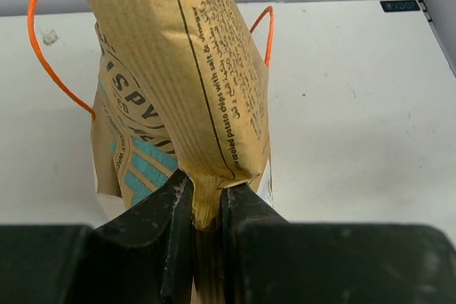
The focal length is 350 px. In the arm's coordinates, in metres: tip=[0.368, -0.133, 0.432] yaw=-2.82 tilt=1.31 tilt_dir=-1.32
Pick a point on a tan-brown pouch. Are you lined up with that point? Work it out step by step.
Tan-brown pouch: at (182, 64)
Where the gripper would land if lowered straight down: (211, 168)
Error right in the picture ≈ -0.021 m
Error up in the picture ≈ 0.012 m
Picture right, in the arm's axes = (cos(yaw), sin(yaw)) = (cos(-2.82), sin(-2.82)) = (-0.949, -0.316)
Picture up, in the arm's axes = (-sin(yaw), cos(yaw)) = (0.316, -0.949)
Move = error right × picture right + error up × picture up = -0.021 × (-0.949, -0.316) + 0.012 × (0.316, -0.949) = (0.024, -0.005) m
New position = tip + move = (0.368, -0.133) + (0.024, -0.005) = (0.392, -0.138) m
Length of the move = √(0.024² + (-0.005)²) = 0.025 m
Lined up (within 0.02 m)? 0.025 ≥ 0.02, so no
